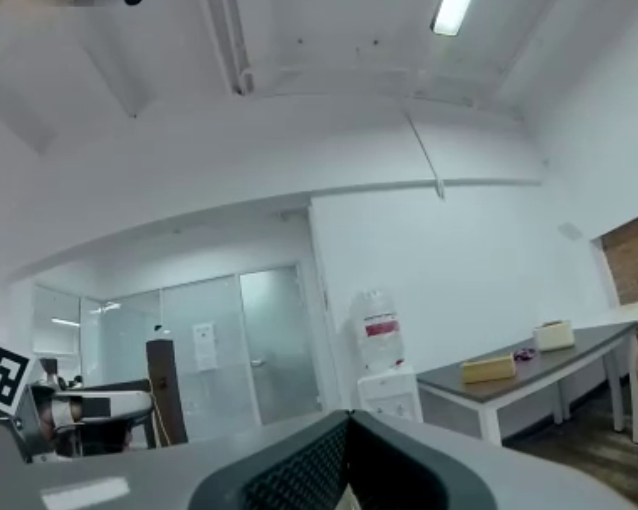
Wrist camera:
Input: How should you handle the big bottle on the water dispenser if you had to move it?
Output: Keep it upright and support its weight.
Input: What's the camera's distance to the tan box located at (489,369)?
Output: ~0.84 m
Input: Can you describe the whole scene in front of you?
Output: I see a white-walled room with frosted glass partitions and a door at the back. A water dispenser with a large bottle stands beside a grey-topped table, which holds two light-coloured box-like items and a small purple object. My dark gripper fingers are at the bottom of the view, and some equipment is on the left.
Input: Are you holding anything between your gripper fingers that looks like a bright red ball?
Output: No, there's no red ball.
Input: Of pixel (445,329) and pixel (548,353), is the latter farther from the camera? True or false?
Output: false
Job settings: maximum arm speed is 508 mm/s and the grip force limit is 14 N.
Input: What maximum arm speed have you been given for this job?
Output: My maximum arm speed is 508 mm/s.
